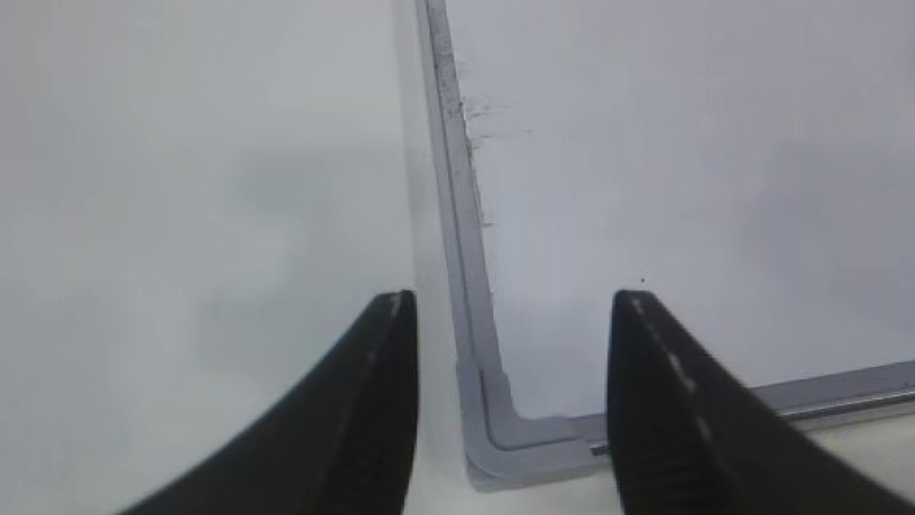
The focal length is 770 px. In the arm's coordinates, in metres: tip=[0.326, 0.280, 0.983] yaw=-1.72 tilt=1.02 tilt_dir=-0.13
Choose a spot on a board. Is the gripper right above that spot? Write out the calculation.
Board: pixel (453, 108)
Going straight down, the gripper lands: below the image
Error right in the image ~ -0.035 m
Error up in the image ~ 0.225 m
Image right, in the arm's axes = (cos(yaw), sin(yaw)) = (cos(-1.72), sin(-1.72)) = (-0.149, -0.989)
Image up, in the arm's axes = (-sin(yaw), cos(yaw)) = (0.989, -0.149)
Move = error right * image right + error up * image up = -0.035 * (-0.149, -0.989) + 0.225 * (0.989, -0.149) = (0.228, 0.001) m
Target = tip + move = (0.326, 0.280) + (0.228, 0.001) = (0.554, 0.281) m
Length of the move = sqrt(0.228**2 + 0.001**2) = 0.228 m
Lined up (within 0.02 m)? 0.228 >= 0.02, so no
